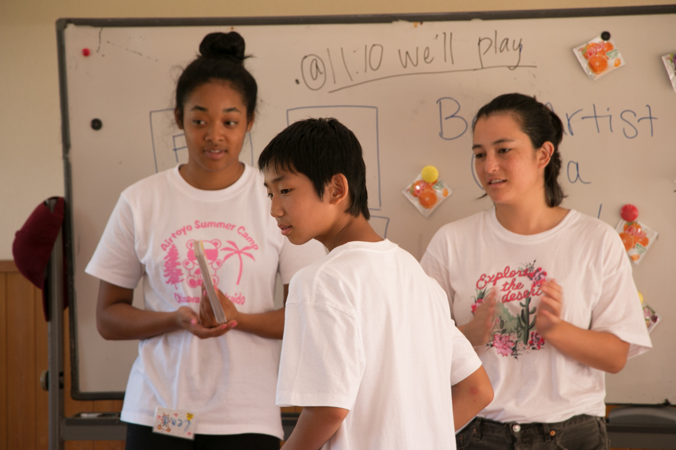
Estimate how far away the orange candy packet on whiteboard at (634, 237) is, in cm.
538.2
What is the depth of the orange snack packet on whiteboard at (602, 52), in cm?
538.9
